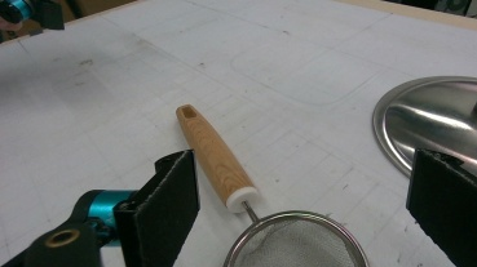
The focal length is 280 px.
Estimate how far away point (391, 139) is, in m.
0.20
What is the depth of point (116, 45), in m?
0.38
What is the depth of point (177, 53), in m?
0.34
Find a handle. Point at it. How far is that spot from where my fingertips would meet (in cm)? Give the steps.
Where the fingertips would meet: pixel (295, 176), depth: about 11.2 cm
Handle: pixel (237, 191), depth: about 15.8 cm
Forward = object depth - fingertip depth = 15.8 - 11.2 = 4.6 cm
Right of the fingertips: about -2.9 cm
Down from the fingertips: about 1.2 cm
Distance = sqrt(forward^2 + right^2 + down^2) = sqrt(4.6^2 + (-2.9)^2 + 1.2^2) = 5.6 cm
